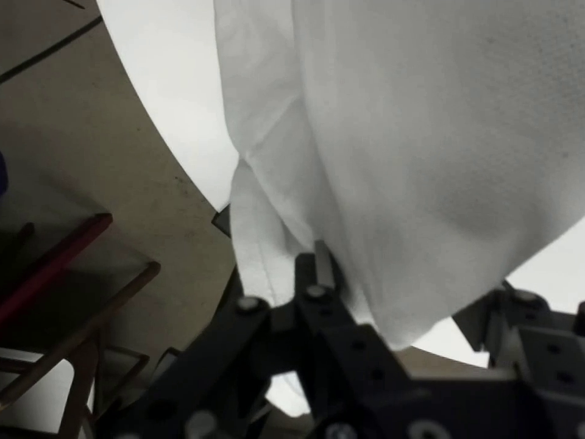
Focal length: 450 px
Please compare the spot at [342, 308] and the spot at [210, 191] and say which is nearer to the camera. The spot at [342, 308]
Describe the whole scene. A black gripper is at a piece of white or pale grey fabric lying on a white surface with a curved edge. Below is a brownish floor with dark lines, and on the left are some red and brown bars that look like parts of furniture. The lower part of the picture is quite dark.
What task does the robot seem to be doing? Handling or folding a cloth
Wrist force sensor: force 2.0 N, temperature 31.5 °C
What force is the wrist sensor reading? 2.0 N
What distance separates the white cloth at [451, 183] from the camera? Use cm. 11.4cm
